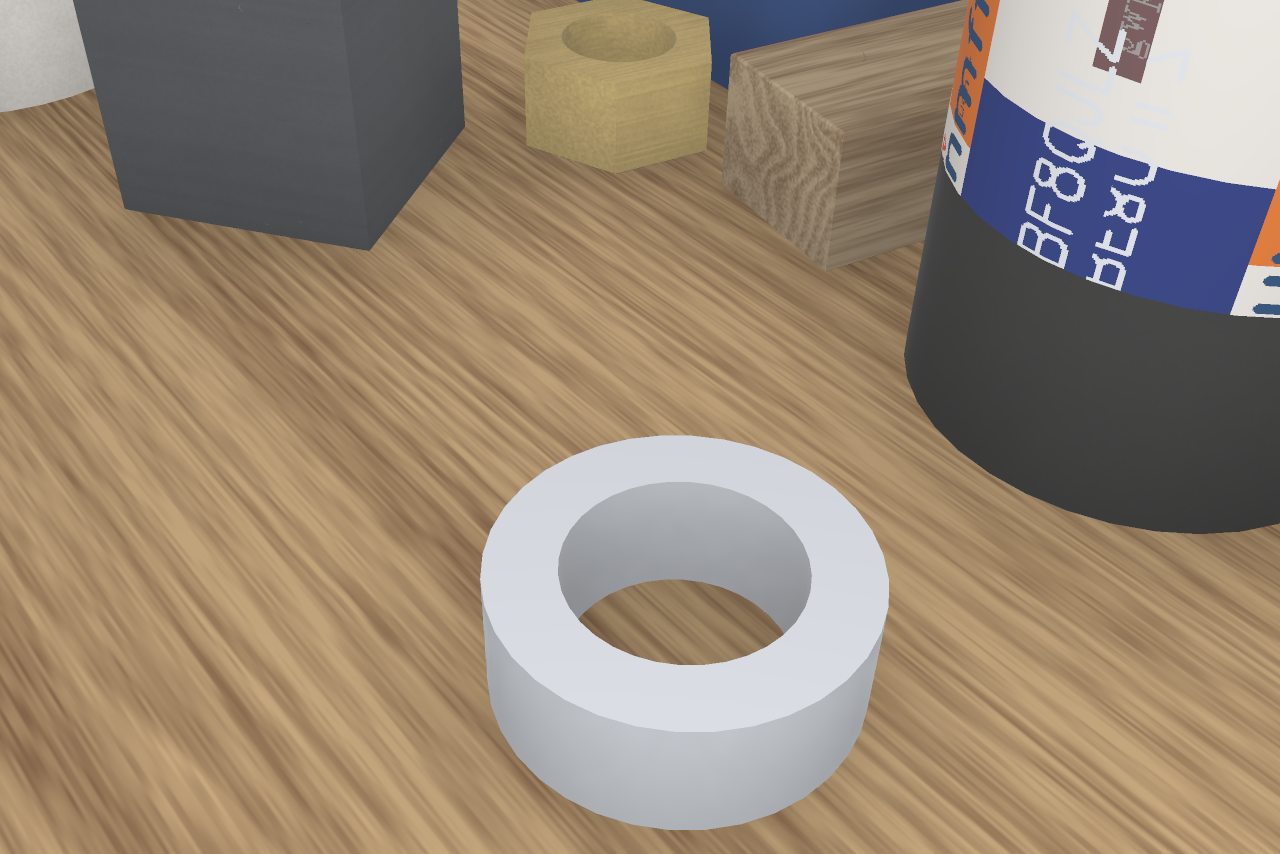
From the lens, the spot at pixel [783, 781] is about 16.4cm away.
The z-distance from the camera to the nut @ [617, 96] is 27.5cm.
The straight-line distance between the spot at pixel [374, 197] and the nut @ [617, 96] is 5.3cm.
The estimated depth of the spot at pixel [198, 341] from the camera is 23.8cm.
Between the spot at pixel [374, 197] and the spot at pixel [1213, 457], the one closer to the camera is the spot at pixel [1213, 457].
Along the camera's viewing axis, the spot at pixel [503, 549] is 17.5cm out.
